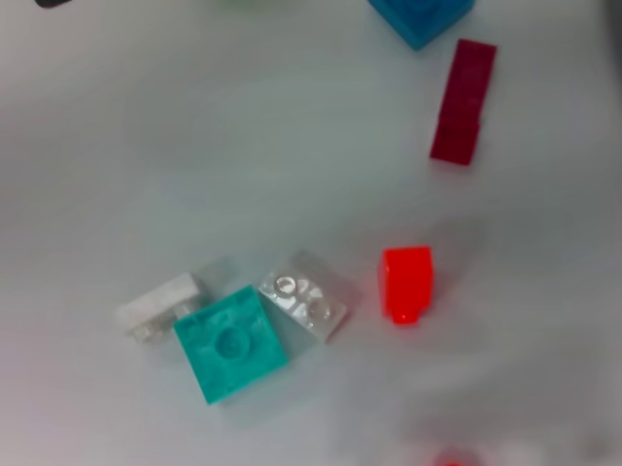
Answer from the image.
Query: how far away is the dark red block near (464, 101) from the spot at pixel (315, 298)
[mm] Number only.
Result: 97
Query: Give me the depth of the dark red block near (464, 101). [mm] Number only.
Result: 232
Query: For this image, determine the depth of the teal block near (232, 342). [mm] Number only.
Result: 213
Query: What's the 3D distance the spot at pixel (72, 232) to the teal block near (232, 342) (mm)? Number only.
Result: 79
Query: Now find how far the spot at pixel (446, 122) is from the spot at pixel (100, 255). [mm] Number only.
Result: 144
